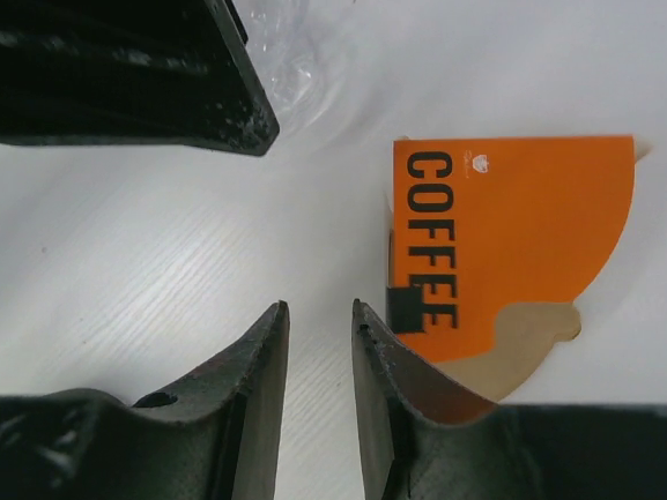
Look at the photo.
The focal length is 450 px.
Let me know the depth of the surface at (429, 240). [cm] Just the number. 23.8
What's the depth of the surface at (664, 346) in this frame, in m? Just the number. 0.267
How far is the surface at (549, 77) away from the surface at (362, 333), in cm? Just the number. 28.2
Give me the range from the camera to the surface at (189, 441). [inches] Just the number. 1.7
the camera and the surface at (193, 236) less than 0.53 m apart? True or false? true
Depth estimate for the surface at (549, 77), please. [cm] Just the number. 31.5
